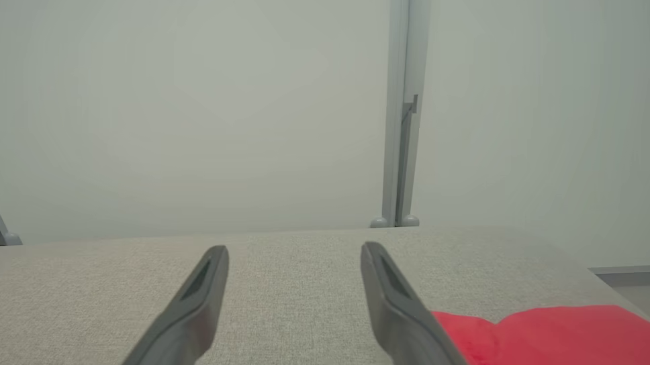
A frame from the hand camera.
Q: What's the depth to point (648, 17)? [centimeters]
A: About 63.3 centimeters.
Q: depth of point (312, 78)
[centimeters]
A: Its depth is about 65.7 centimeters.
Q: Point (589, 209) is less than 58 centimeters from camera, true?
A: No
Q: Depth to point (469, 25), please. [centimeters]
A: Estimated at 63.2 centimeters.
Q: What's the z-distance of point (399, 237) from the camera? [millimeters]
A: About 427 millimeters from the camera.
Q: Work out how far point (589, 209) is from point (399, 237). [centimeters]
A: Around 60.3 centimeters, point to point.
